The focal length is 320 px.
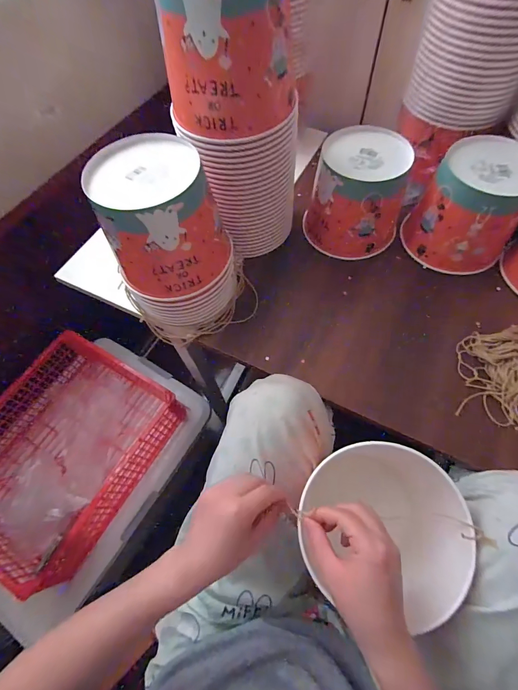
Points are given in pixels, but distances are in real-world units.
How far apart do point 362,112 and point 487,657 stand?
904 millimetres

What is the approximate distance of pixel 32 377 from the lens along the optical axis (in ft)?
2.94

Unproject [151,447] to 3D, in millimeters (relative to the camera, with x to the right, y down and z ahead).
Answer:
(-283, 269, 842)

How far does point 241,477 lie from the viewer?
0.33 meters

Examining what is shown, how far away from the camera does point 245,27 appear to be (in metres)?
0.31

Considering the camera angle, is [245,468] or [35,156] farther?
[35,156]

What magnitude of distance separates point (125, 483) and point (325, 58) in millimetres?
1043

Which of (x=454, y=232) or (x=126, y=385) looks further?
(x=126, y=385)

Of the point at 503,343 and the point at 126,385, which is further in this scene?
the point at 126,385

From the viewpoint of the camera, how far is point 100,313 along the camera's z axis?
39.09 inches

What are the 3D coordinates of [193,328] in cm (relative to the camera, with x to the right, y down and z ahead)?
(-10.7, -2.6, 52.2)

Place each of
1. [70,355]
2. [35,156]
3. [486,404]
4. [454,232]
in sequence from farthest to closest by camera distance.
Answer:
[70,355]
[35,156]
[454,232]
[486,404]

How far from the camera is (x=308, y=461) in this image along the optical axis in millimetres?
389

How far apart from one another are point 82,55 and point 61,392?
0.88 m

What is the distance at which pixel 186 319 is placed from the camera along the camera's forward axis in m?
0.51

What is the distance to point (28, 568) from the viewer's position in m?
0.67

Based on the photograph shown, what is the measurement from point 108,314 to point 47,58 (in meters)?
0.62

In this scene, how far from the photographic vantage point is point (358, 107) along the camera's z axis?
705 mm

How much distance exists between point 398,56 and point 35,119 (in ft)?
2.70

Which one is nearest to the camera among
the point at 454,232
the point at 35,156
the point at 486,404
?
the point at 486,404

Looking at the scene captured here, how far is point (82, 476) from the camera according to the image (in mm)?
845

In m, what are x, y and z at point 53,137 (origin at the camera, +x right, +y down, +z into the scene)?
(-0.531, -0.537, 0.830)

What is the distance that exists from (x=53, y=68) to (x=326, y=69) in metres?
0.64
